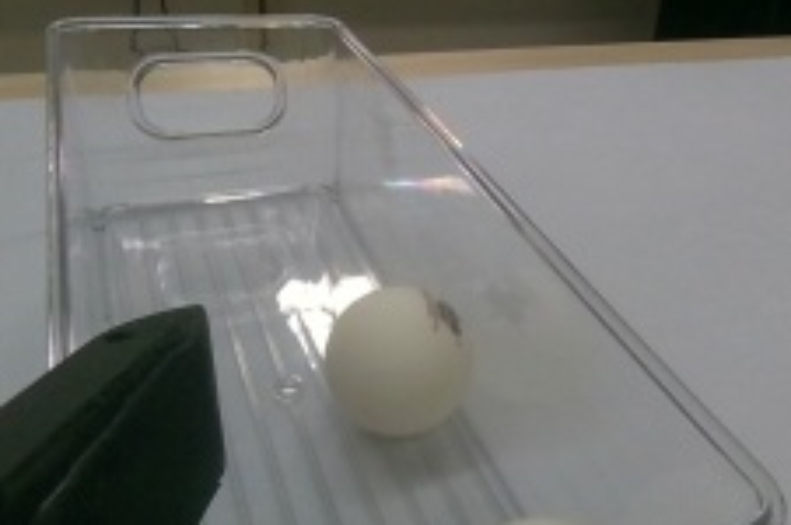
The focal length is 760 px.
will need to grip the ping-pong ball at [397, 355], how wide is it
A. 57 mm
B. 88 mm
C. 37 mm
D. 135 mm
C. 37 mm
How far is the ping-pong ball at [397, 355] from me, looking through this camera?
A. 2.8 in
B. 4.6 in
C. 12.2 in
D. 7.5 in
D. 7.5 in
